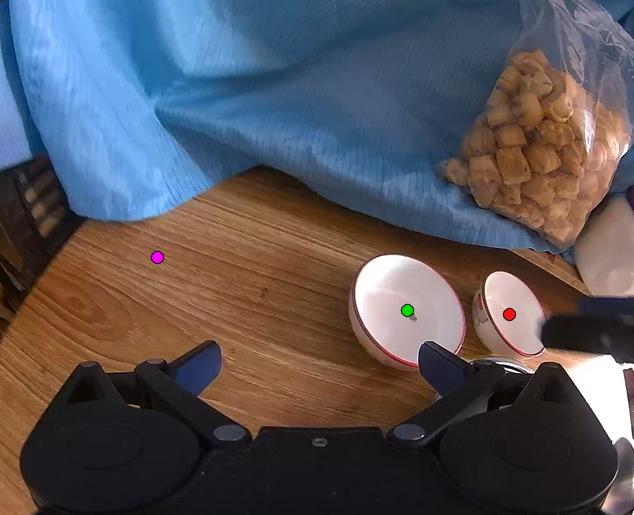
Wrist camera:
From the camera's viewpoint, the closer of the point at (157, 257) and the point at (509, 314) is the point at (157, 257).
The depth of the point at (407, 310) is 9.0 inches.
